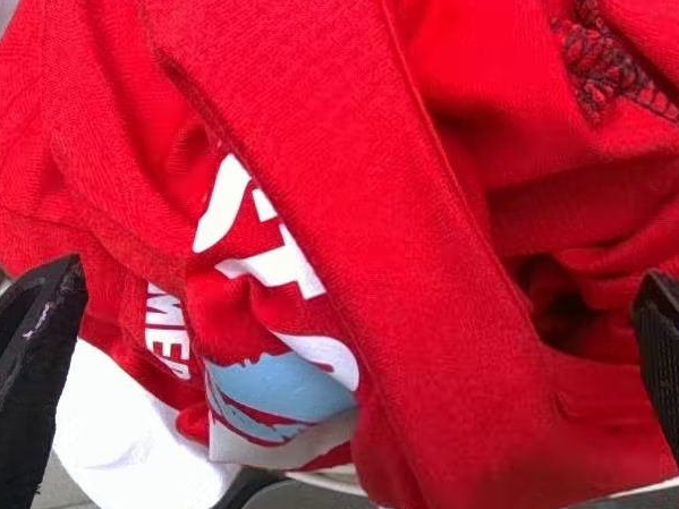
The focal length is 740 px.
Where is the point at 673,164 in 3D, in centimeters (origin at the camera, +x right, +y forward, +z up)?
(5.7, 13.0, 1.5)

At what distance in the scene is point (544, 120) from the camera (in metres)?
0.115

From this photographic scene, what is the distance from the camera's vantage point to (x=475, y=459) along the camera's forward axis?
121 millimetres

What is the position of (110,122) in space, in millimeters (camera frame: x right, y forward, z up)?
(-46, 147, 26)

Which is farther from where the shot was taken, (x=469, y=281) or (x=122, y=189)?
(x=122, y=189)

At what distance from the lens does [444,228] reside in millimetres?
111

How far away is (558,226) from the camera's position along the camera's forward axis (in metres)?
0.138

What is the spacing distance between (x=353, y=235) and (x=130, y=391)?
0.461ft

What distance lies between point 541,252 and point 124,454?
157 millimetres

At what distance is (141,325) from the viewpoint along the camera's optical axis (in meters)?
0.178

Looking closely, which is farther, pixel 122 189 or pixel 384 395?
pixel 122 189

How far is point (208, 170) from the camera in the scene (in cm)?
14.5

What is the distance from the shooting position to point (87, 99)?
0.149 metres

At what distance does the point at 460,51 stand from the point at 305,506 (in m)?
0.362

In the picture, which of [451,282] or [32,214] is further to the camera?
[32,214]

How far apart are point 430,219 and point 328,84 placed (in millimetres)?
25

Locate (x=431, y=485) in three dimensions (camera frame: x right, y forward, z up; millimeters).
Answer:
(15, 122, -39)

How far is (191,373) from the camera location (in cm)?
18.4

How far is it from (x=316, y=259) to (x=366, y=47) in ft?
0.103

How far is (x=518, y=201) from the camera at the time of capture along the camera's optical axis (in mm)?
135
